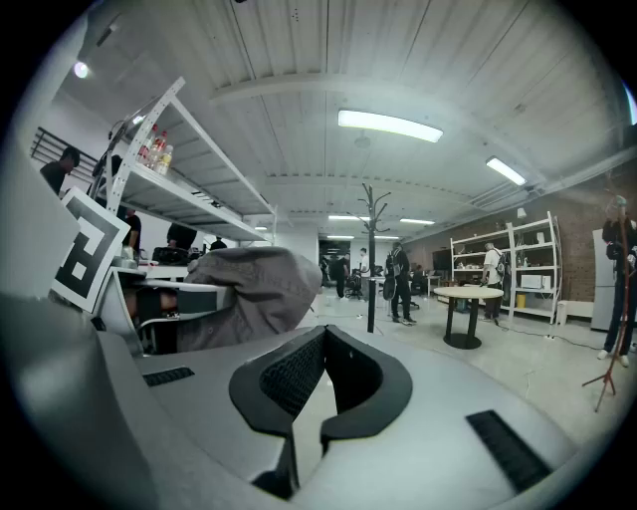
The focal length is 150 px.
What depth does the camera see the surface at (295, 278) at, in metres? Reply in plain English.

The surface at (295, 278) sits 0.180 m from the camera.

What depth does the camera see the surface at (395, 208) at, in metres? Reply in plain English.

The surface at (395, 208) sits 4.051 m from the camera.

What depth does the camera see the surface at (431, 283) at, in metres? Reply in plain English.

The surface at (431, 283) sits 4.855 m from the camera.

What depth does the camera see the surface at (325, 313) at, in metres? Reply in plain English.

The surface at (325, 313) sits 3.241 m from the camera.

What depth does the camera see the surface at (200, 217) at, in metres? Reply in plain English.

The surface at (200, 217) sits 0.939 m from the camera.

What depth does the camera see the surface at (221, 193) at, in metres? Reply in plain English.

The surface at (221, 193) sits 1.370 m from the camera.

